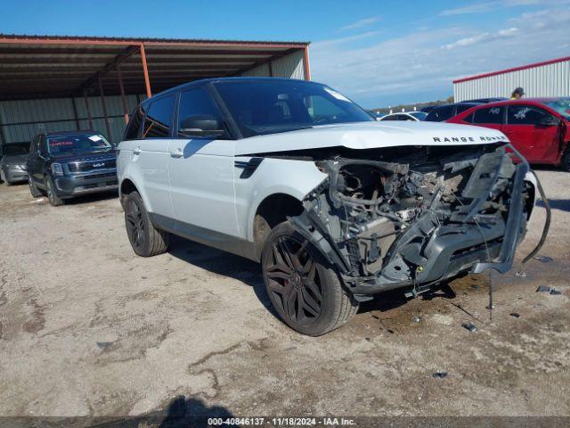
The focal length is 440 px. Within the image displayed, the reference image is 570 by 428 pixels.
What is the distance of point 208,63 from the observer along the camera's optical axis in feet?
64.1

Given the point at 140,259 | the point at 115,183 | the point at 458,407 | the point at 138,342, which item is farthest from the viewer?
the point at 115,183

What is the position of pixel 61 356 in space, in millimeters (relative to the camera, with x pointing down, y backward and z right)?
(1061, -3285, -1666)

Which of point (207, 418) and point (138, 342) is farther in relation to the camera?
point (138, 342)

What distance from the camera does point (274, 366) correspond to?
2.90 meters

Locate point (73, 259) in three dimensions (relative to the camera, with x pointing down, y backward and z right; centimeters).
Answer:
(61, -587, -282)

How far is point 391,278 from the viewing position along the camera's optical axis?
2.71m

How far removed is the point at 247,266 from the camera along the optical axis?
497 centimetres

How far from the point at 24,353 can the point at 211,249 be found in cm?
273

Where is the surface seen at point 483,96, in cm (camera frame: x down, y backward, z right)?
(-668, -2509, 1130)

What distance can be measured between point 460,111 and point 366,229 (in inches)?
437

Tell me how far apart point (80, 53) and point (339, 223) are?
16.5m

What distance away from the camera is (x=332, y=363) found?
2867 millimetres

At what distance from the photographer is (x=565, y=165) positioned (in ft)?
28.8

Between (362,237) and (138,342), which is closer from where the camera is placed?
(362,237)

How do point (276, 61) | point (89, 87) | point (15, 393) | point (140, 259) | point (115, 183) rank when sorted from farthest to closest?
point (89, 87) > point (276, 61) > point (115, 183) > point (140, 259) > point (15, 393)

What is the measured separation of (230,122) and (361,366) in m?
2.15

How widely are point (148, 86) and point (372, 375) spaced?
14.1 m

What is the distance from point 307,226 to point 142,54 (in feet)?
45.5

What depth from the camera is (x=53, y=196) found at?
1045 centimetres

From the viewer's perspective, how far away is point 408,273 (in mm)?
2734

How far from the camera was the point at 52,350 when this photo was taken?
3.38 m
